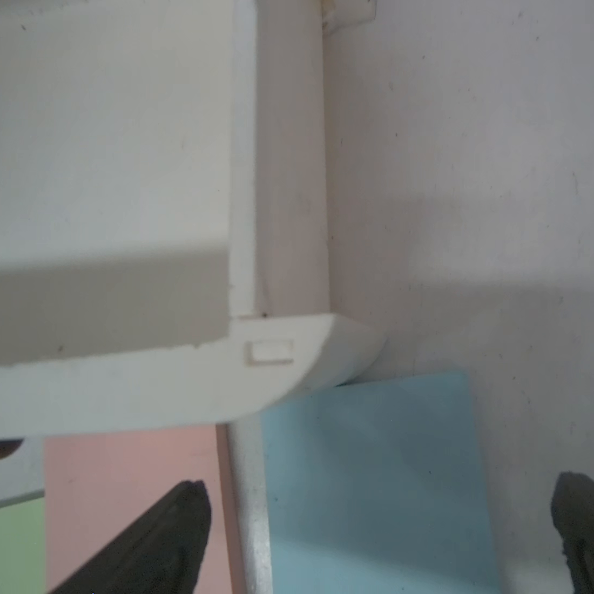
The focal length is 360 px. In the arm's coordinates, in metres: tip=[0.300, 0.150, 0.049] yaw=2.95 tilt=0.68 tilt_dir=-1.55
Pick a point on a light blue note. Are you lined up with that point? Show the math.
Light blue note: at (372, 450)
Going straight down, the gripper lands at: (379, 457)
Error right in the image ≈ -0.003 m
Error up in the image ≈ 0.003 m
Image right, in the arm's axes = (cos(yaw), sin(yaw)) = (cos(2.95), sin(2.95)) = (-0.982, 0.190)
Image up, in the arm's axes = (-sin(yaw), cos(yaw)) = (-0.190, -0.982)
Move = error right × image right + error up × image up = -0.003 × (-0.982, 0.190) + 0.003 × (-0.190, -0.982) = (0.002, -0.004) m
Target = tip + move = (0.300, 0.150) + (0.002, -0.004) = (0.302, 0.146) m
Length of the move = √(0.002² + (-0.004)²) = 0.004 m
Lined up (within 0.02 m)? 0.004 < 0.02, so yes
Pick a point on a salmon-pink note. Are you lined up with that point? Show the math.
Salmon-pink note: at (132, 484)
Going straight down, the gripper lands at: (379, 457)
Error right in the image ≈ -0.097 m
Error up in the image ≈ -0.013 m
Image right, in the arm's axes = (cos(yaw), sin(yaw)) = (cos(2.95), sin(2.95)) = (-0.982, 0.190)
Image up, in the arm's axes = (-sin(yaw), cos(yaw)) = (-0.190, -0.982)
Move = error right × image right + error up × image up = -0.097 × (-0.982, 0.190) + (-0.013) × (-0.190, -0.982) = (0.098, -0.006) m
Target = tip + move = (0.300, 0.150) + (0.098, -0.006) = (0.398, 0.144) m
Length of the move = √(0.098² + (-0.006)²) = 0.098 m
Lined up (within 0.02 m)? 0.098 ≥ 0.02, so no
